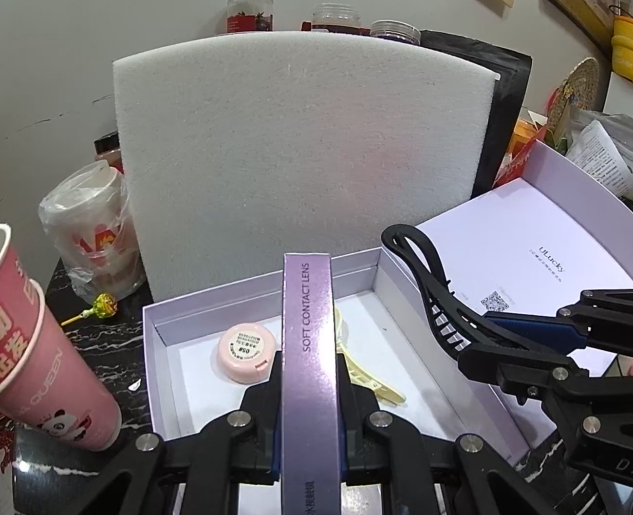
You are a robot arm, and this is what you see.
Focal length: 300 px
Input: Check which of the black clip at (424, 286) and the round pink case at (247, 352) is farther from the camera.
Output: The round pink case, by depth.
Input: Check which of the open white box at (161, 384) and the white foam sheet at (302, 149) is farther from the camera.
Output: The white foam sheet, by depth.
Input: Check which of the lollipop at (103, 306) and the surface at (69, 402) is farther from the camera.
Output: The lollipop at (103, 306), by depth.
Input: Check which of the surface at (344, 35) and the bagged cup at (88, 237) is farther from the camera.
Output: The bagged cup at (88, 237), by depth.
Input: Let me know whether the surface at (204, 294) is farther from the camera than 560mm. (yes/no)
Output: No.
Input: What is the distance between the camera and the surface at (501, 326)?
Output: 4.8in.
